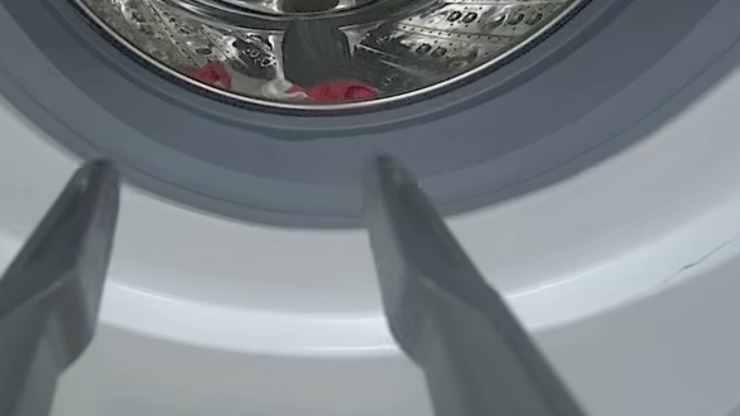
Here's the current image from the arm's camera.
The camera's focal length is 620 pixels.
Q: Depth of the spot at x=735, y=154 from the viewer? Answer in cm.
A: 31.2 cm.
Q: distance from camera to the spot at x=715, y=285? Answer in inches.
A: 13.6 in.
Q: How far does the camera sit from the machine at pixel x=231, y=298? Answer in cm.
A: 34.8 cm.
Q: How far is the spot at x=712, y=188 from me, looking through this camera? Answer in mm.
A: 324 mm.
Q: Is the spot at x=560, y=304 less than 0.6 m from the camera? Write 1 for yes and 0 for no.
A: 1
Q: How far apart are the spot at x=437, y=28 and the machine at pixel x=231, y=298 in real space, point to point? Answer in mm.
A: 350 mm.
